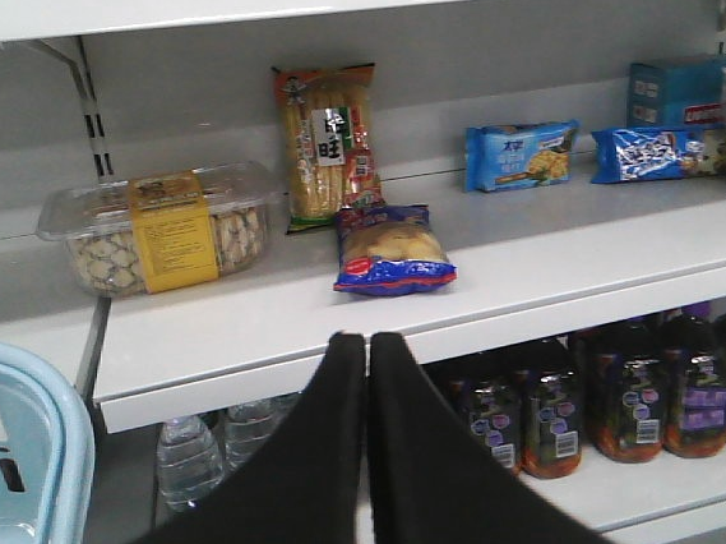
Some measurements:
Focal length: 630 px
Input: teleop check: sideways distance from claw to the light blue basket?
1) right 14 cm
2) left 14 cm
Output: 2) left 14 cm
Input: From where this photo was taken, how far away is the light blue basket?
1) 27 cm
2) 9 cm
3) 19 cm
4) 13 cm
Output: 1) 27 cm
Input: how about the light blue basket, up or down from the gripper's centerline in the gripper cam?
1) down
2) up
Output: 1) down
